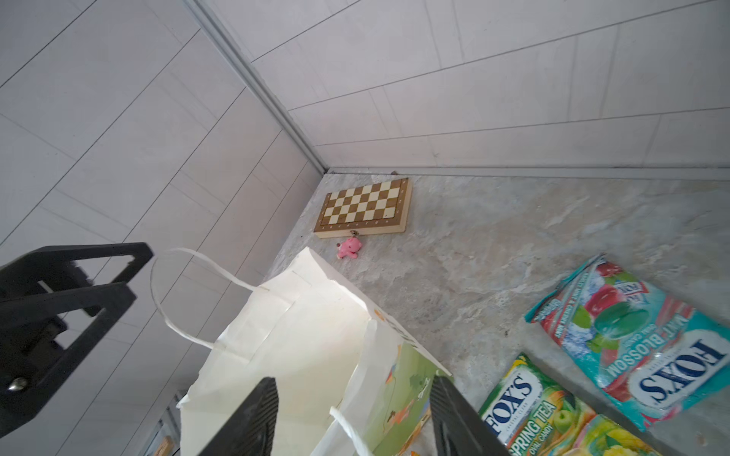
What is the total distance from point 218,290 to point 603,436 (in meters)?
0.784

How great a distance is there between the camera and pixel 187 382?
27.57 inches

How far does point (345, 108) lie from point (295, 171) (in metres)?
0.280

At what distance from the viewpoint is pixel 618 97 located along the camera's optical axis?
33.8cm

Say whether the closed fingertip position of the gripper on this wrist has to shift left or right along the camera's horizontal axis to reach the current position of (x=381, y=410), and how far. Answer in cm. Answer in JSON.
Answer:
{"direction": "right", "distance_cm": 2.3}

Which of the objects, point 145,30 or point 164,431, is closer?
point 145,30

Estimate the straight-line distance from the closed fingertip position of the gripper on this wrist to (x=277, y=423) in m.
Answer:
0.270

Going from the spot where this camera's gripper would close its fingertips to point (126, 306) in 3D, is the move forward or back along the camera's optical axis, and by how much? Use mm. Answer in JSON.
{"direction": "forward", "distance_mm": 102}

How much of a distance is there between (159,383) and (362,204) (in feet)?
2.178

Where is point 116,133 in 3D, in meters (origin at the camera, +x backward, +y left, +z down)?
(-0.513, 0.470, -0.213)

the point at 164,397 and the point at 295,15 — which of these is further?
the point at 164,397

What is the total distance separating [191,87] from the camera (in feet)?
1.915

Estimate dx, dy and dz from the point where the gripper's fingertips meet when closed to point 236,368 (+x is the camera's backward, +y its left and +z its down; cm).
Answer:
(-20.2, 13.2, 8.1)

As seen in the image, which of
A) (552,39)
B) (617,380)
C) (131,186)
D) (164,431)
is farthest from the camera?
(164,431)

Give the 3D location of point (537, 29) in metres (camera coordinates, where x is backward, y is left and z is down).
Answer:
(-0.323, -0.234, -0.255)

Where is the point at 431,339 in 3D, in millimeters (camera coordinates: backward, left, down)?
(-417, -131, 143)

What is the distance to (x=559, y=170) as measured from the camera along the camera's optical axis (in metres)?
0.439

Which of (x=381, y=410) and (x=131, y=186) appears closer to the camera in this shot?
(x=381, y=410)

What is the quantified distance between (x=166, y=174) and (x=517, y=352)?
74.9 centimetres

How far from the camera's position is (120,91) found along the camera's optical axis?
505mm

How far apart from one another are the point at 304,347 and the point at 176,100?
1.926 feet

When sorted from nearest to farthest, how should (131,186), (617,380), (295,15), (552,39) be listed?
1. (617,380)
2. (552,39)
3. (295,15)
4. (131,186)

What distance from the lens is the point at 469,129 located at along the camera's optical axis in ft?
1.586

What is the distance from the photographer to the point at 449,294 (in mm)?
437

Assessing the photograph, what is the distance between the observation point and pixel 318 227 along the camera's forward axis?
0.661m

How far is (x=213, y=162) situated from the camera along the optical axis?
64.3cm

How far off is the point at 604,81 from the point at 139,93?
791 mm
